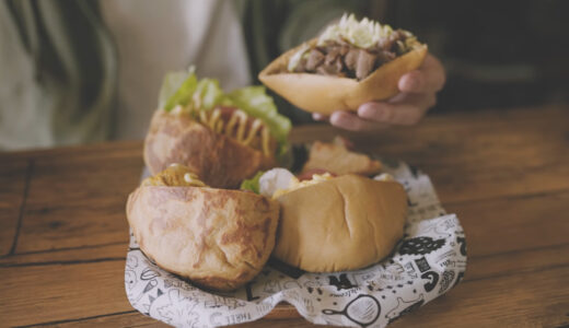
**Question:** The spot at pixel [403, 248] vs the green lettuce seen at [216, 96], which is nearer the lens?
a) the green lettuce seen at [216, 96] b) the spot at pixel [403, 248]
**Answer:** b)

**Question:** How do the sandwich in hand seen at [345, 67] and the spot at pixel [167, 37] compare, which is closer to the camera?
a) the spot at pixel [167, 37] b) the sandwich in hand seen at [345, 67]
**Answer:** b)

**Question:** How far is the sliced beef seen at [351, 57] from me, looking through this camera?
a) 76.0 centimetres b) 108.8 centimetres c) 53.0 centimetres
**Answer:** c)

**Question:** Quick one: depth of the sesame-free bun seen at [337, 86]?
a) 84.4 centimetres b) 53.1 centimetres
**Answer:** b)

